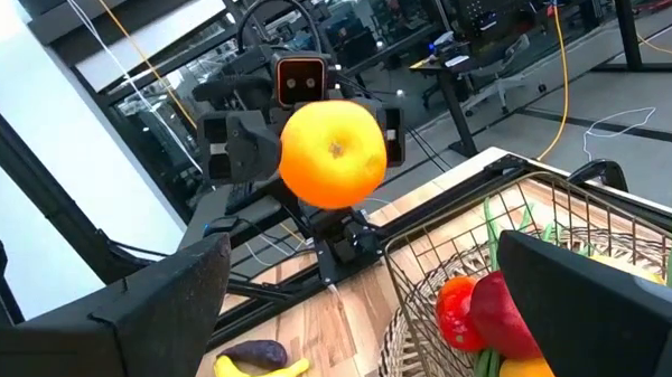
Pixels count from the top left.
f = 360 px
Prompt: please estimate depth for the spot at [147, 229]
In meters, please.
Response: 3.354 m.

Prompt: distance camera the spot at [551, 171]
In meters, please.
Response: 0.614 m or so.

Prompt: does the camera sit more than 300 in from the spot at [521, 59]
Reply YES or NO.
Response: NO.

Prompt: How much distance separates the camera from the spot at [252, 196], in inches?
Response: Roughly 44.0 in.

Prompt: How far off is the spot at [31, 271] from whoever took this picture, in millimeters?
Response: 2366 mm.

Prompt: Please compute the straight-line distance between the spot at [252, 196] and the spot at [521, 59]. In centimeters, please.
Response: Around 333.0 cm, point to point.

